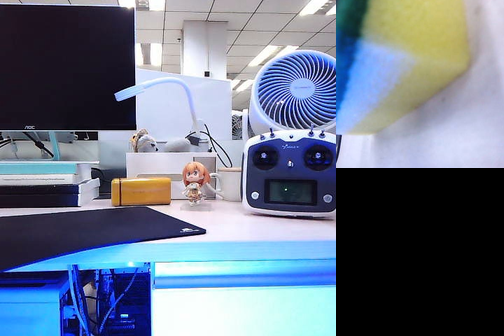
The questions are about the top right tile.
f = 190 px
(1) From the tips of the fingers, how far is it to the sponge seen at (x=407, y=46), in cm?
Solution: Approximately 8 centimeters.
